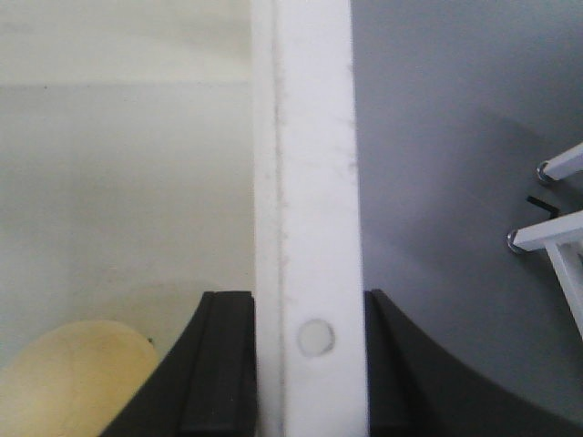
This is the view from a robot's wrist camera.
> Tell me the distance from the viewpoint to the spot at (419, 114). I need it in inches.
about 48.5 inches
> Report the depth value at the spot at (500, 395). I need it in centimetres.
about 7.1 centimetres
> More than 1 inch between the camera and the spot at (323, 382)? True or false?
true
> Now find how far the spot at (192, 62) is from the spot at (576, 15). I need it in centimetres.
about 145.1 centimetres
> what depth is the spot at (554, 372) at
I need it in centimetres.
about 112.8 centimetres
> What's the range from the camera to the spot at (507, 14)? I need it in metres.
about 1.303 metres
